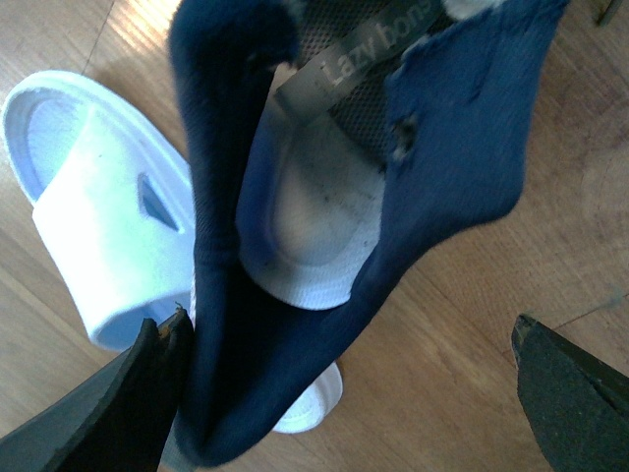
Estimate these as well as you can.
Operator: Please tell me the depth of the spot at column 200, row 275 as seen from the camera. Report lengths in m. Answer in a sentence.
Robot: The range from the camera to the spot at column 200, row 275 is 0.096 meters.
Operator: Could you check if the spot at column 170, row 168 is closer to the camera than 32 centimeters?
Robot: yes
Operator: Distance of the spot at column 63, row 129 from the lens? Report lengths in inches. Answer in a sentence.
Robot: From where the picture was taken, the spot at column 63, row 129 is about 7.9 inches away.
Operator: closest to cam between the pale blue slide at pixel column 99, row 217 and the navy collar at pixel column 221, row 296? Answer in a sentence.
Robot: Of the navy collar at pixel column 221, row 296 and the pale blue slide at pixel column 99, row 217, the one nearer the lens is the navy collar.
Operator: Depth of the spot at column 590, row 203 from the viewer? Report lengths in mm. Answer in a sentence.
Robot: In camera coordinates, the spot at column 590, row 203 has a depth of 160 millimeters.
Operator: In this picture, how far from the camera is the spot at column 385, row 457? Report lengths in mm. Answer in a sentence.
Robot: Looking through the camera, the spot at column 385, row 457 is about 272 millimeters away.
